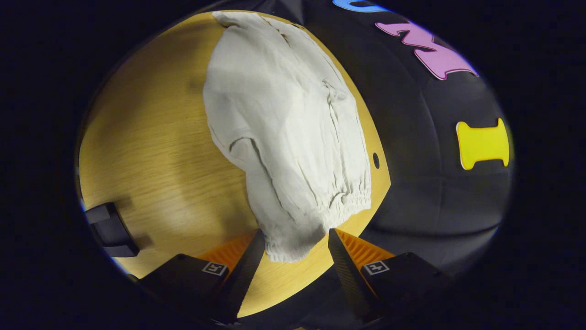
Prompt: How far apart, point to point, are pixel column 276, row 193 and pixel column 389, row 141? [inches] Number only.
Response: 20.7

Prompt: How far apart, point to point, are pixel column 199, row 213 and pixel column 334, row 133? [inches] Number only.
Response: 9.4

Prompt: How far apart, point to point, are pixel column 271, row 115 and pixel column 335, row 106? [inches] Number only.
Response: 7.2

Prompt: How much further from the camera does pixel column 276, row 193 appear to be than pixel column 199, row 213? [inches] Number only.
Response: 1.5

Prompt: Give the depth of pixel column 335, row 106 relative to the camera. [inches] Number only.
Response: 10.6

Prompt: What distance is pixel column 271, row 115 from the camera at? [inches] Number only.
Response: 5.9

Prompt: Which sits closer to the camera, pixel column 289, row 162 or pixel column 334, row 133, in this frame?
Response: pixel column 289, row 162

